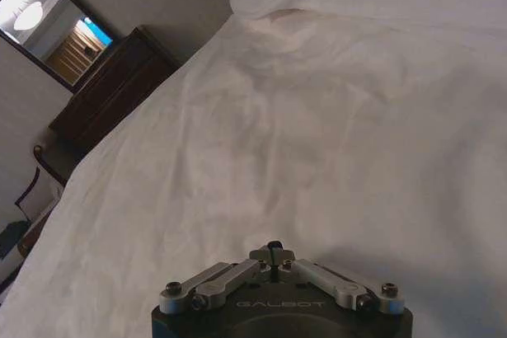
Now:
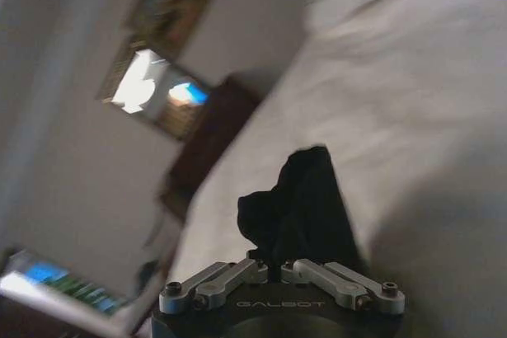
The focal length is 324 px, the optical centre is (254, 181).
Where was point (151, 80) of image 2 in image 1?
[38, 3]
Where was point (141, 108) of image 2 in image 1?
[22, 37]
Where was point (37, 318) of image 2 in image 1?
out of view
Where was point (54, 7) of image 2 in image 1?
out of view
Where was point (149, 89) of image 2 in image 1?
[36, 15]
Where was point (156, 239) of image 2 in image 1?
[28, 195]
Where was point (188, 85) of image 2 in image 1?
[89, 24]
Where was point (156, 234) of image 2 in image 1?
[28, 190]
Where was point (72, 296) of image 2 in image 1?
out of view
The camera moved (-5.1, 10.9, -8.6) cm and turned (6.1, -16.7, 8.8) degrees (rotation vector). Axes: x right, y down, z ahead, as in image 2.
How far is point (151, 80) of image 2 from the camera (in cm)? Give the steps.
Same point in image 1: (38, 3)
Lens distortion: small
Corrected for the turn = (38, 3) rotated by (-6.1, 16.7, -8.8) degrees = (144, 88)
Parallax in y = 88 - 80 = 8 px, too small to triangulate
Depth by eye: about 335.6 cm
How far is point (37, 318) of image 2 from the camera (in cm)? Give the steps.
Same point in image 1: out of view, so can't triangulate
Depth by eye: about 434.0 cm
